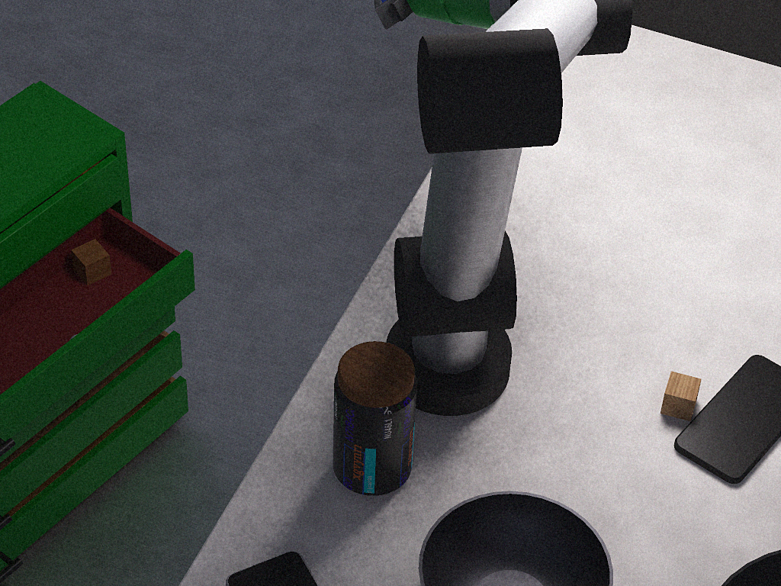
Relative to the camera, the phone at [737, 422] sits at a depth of 1.80 metres.
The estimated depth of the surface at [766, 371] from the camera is 1.84 metres.
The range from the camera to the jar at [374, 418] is 1.65 metres.
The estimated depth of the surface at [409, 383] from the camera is 1.65 metres.
